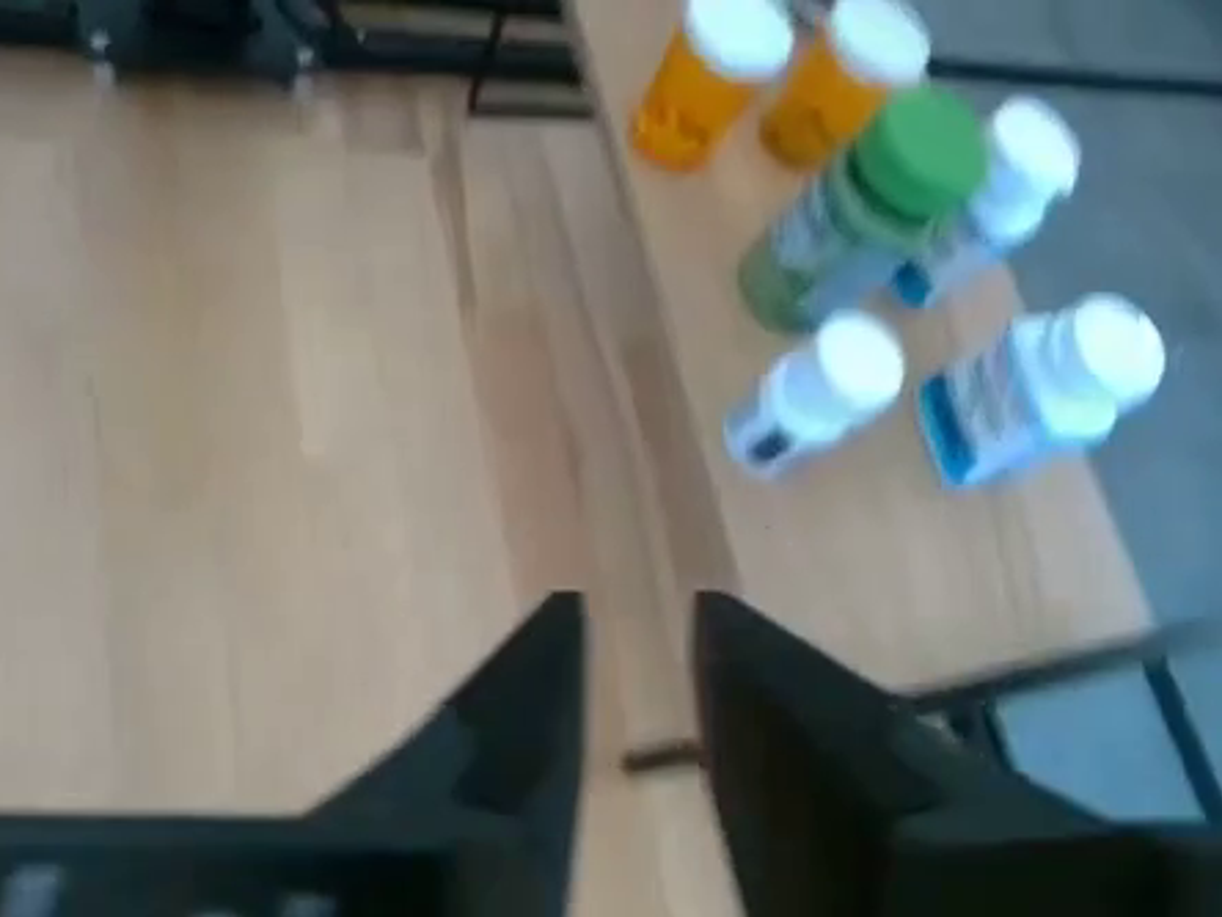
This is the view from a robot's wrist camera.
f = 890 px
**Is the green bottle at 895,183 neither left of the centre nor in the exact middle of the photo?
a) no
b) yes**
b) yes

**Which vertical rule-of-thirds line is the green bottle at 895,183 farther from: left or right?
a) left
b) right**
a) left

